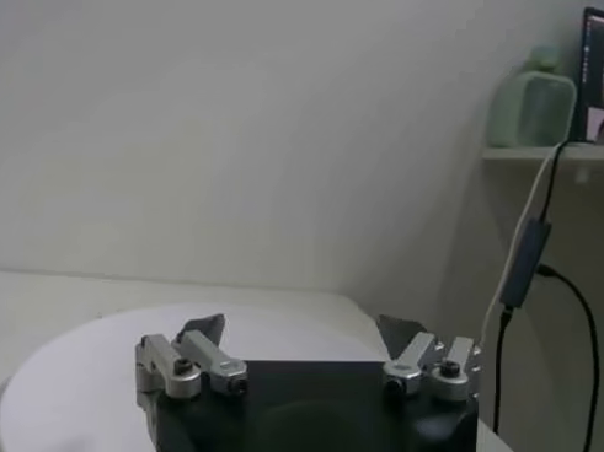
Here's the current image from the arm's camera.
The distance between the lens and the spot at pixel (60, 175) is 55.1 cm.
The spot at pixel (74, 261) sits 57.7 cm from the camera.
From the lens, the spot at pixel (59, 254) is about 57.1 cm away.
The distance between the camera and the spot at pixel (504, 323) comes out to 57.5 cm.
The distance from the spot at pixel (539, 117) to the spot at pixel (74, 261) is 77.3 cm.
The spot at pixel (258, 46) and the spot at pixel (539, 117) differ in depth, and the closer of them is the spot at pixel (258, 46).
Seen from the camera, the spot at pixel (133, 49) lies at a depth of 54.6 cm.
